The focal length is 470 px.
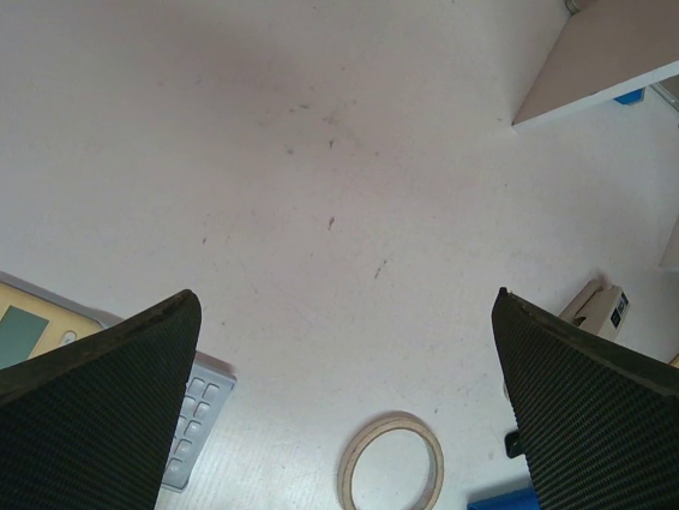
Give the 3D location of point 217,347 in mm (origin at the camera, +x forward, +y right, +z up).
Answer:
(337, -86, -65)

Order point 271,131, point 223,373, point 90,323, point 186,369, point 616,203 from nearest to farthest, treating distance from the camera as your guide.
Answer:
1. point 186,369
2. point 90,323
3. point 223,373
4. point 271,131
5. point 616,203

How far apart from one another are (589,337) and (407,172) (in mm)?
305

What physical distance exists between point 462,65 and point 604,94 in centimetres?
12.5

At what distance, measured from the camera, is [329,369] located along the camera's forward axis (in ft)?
1.205

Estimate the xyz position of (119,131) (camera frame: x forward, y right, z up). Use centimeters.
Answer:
(31.6, -14.8, 8.3)

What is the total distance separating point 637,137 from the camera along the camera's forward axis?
1.654 ft

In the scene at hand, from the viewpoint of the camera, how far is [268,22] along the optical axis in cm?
35.6

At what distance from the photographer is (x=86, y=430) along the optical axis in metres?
0.088

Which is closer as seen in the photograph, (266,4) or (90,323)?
(90,323)

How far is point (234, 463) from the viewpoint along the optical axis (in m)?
0.340

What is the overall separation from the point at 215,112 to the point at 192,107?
0.016 m

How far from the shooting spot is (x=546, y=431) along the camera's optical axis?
111 mm

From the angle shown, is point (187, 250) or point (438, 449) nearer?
point (187, 250)

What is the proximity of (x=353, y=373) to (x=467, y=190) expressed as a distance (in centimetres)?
18.9

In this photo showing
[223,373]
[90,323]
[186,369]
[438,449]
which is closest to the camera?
[186,369]

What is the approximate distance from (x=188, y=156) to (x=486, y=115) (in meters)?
0.267

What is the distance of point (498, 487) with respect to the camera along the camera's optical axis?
0.424 m

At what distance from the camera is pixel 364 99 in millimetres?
383

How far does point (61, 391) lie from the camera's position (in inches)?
3.18

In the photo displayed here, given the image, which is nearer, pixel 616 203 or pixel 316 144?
pixel 316 144

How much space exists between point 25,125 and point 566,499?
0.343m

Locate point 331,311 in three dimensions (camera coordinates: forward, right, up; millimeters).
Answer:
(369, -6, -44)
